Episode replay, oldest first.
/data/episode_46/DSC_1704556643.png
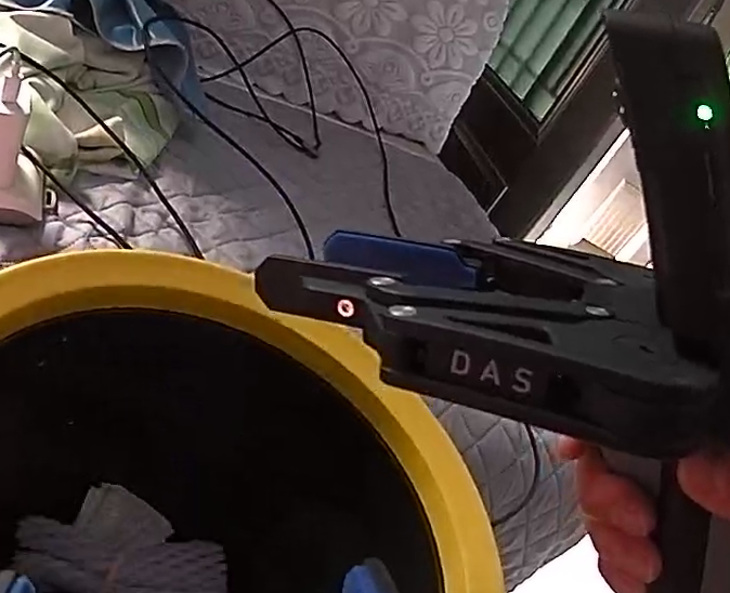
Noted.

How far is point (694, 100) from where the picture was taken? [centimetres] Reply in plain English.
13.6 centimeters from the camera.
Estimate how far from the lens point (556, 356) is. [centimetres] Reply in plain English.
Point (556, 356) sits about 14.5 centimeters away.
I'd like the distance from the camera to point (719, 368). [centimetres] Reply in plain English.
It's about 14.5 centimeters away.
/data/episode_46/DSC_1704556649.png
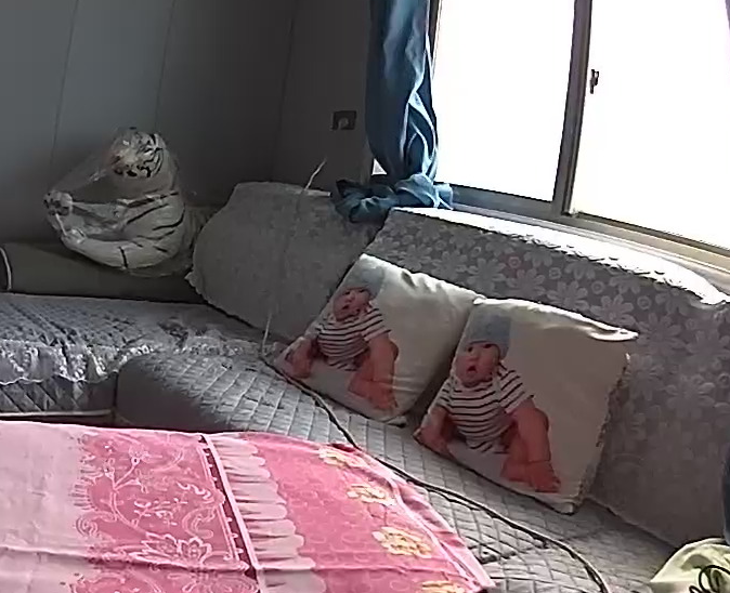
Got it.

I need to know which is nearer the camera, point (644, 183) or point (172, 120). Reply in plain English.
Point (644, 183) is in front.
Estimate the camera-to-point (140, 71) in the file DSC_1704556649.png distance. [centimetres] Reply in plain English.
About 237.2 centimeters.
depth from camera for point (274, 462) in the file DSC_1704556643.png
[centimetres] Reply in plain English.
I'd say 35.2 centimeters.
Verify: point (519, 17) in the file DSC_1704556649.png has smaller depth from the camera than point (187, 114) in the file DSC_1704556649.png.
yes
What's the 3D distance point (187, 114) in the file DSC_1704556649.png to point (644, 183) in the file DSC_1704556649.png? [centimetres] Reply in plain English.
The distance is about 171.1 centimeters.
